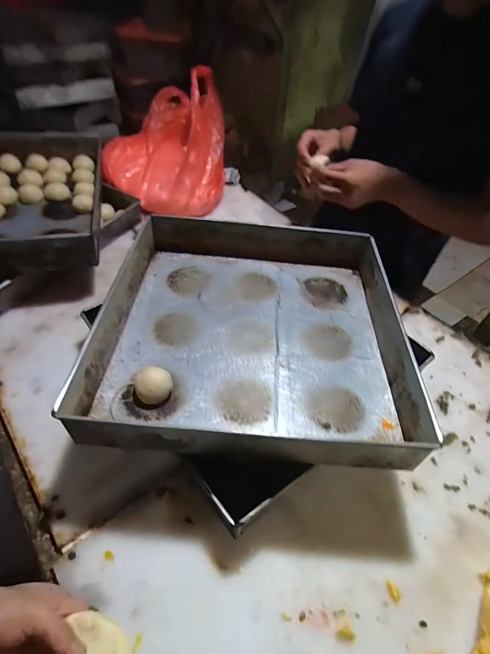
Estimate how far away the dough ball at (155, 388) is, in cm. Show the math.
Endpoints: (133, 385), (173, 385)
Physical size: about 5.2 cm
Apparent size = 173 - 133 = 40 px
Focal length: about 370 px
Depth = focal length * physical size / apparent size = 370 * 5.2 / 40 = 48.1 cm
